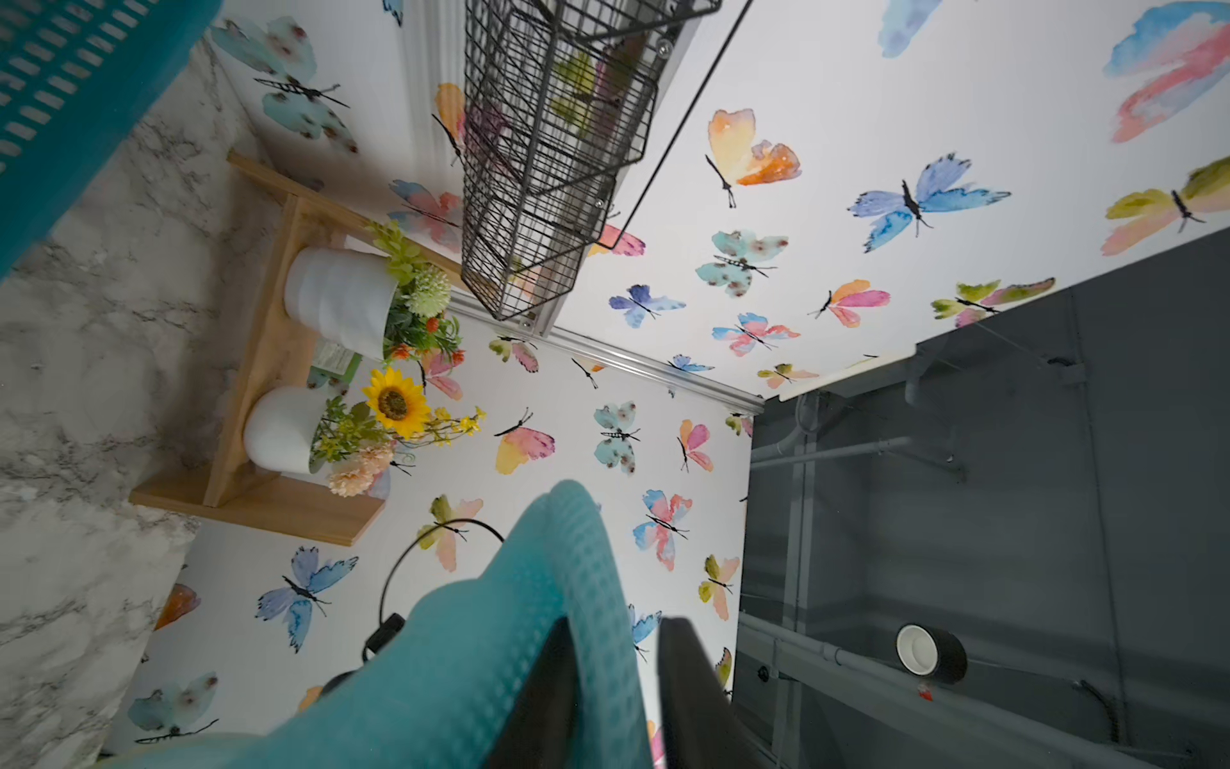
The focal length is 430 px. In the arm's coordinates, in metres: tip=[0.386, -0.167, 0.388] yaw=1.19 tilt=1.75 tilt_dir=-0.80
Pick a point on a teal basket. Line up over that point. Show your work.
Teal basket: at (117, 73)
Where the gripper would land: left of the image
Offset right in the image ≈ -0.093 m (measured parallel to the ground, though from here the point appears right of the landing spot)
Offset up in the image ≈ -0.253 m
Image right, in the arm's axes = (cos(yaw), sin(yaw)) = (cos(1.19), sin(1.19)) = (0.372, 0.928)
Image up, in the arm's axes = (-sin(yaw), cos(yaw)) = (-0.928, 0.372)
Move = offset right × image right + offset up × image up = -0.093 × (0.372, 0.928) + (-0.253) × (-0.928, 0.372) = (0.200, -0.180) m
New position = tip + move = (0.386, -0.167) + (0.200, -0.180) = (0.586, -0.347) m
Distance to move = √(0.200² + (-0.180)²) = 0.269 m
Lined up already (within 0.02 m)? 0.269 ≥ 0.02, so no
